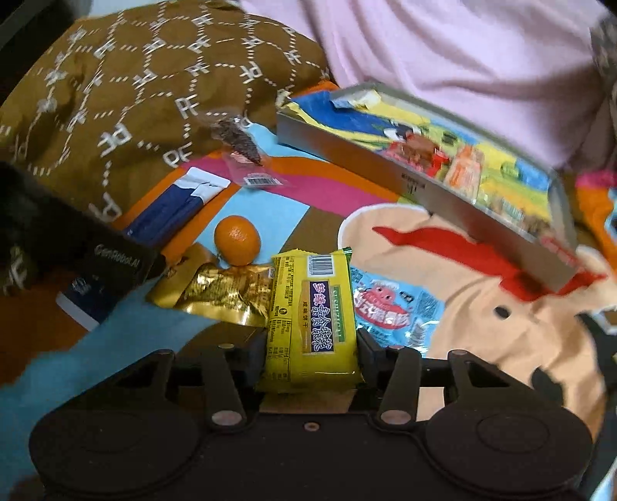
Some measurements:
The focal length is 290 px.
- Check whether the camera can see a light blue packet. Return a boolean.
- true
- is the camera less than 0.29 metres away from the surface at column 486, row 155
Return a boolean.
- false
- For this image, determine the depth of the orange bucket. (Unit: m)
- I can't tell, because I don't see any orange bucket.
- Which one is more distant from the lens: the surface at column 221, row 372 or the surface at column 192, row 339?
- the surface at column 192, row 339
